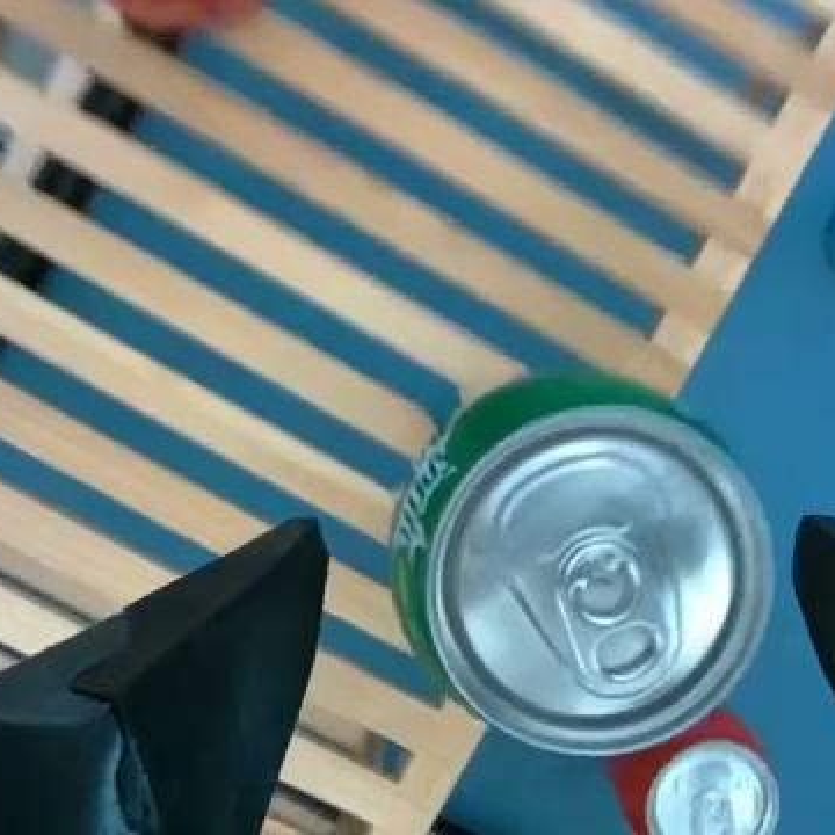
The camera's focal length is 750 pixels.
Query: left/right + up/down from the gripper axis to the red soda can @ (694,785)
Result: right: 7 centimeters, down: 18 centimeters
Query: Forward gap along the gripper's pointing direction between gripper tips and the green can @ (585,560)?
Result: 2 centimeters
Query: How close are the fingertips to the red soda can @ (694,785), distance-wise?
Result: 23 centimeters
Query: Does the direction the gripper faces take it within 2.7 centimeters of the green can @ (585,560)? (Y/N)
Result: Y
